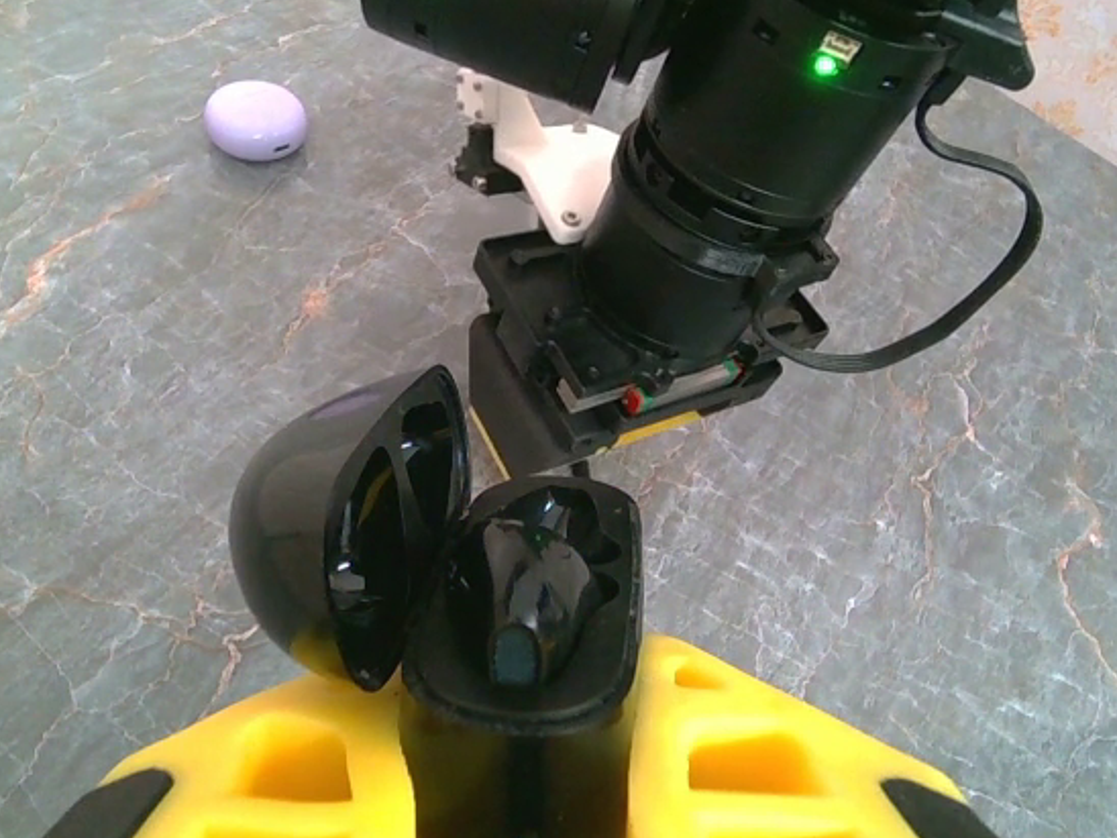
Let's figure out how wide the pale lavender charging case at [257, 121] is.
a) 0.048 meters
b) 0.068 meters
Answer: a)
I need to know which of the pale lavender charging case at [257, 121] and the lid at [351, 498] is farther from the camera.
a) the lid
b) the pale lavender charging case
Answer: b)
